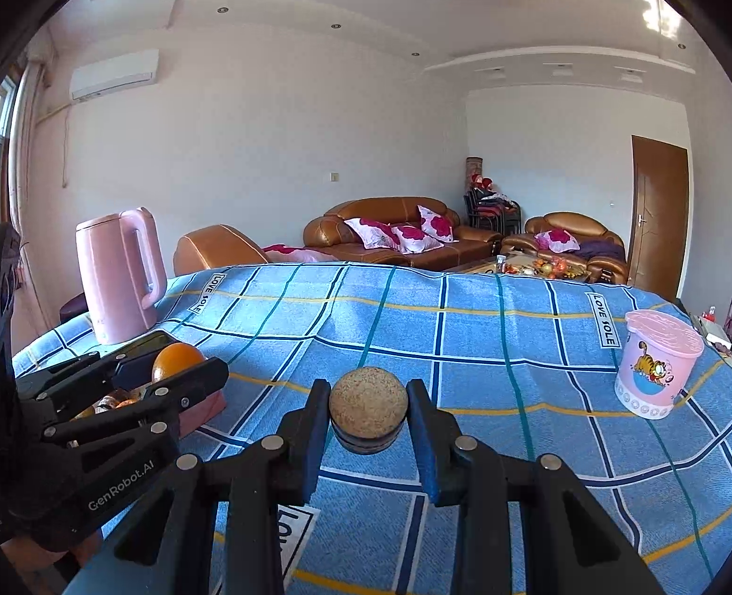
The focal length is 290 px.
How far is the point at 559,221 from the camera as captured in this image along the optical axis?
2921 millimetres

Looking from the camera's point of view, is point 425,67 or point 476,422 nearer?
point 476,422

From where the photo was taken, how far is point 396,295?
0.39 m

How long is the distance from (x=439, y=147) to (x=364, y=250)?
7.816 ft

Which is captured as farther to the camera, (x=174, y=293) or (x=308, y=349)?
(x=174, y=293)

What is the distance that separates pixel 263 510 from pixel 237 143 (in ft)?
8.61

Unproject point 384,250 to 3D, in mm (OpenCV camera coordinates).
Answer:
(140, -363, 2218)

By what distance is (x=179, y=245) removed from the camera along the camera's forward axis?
4.314 feet

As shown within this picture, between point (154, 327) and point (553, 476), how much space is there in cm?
55.0

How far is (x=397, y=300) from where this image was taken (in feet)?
1.25

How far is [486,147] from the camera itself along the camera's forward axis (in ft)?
12.21

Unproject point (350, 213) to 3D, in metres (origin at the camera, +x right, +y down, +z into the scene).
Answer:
(-0.147, -0.795, 2.638)

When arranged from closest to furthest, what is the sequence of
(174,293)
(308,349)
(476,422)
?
1. (476,422)
2. (308,349)
3. (174,293)

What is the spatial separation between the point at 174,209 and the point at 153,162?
18.00 inches

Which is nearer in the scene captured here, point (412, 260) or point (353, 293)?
point (353, 293)

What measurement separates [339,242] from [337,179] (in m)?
0.79

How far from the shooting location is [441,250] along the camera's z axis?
2.59 metres

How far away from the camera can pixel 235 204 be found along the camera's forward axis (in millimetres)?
2173

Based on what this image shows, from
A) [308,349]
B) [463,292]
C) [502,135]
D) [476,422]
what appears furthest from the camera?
[502,135]

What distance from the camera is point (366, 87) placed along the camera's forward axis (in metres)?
2.63

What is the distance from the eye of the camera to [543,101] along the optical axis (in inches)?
110.30

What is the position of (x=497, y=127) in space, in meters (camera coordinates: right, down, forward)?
(1.972, -2.587, 3.474)

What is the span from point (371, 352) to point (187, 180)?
232.6 centimetres
